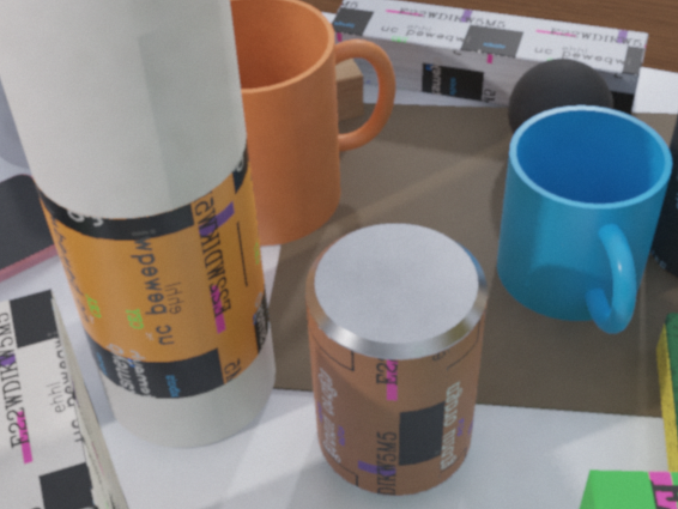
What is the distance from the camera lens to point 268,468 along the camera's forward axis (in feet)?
1.59

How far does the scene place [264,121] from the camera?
52.3 cm

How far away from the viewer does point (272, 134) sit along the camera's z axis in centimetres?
53.0

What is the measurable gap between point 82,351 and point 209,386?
0.11 m

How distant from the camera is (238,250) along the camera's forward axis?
42.6cm

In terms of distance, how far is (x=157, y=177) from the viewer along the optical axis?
0.37 m

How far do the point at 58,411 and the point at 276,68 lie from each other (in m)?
0.34

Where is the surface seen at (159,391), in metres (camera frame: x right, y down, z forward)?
(-0.081, 0.062, 0.460)

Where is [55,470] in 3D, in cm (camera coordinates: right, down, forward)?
(-8.1, 6.1, 28.6)

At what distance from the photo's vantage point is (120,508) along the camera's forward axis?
0.38 metres

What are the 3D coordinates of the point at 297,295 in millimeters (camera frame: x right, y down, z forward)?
(-23, 22, 560)

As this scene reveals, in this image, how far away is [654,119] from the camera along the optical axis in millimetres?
655

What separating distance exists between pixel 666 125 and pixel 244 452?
345mm

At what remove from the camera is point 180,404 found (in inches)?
18.41

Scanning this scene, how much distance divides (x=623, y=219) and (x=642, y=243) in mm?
31

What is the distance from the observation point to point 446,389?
1.368 ft
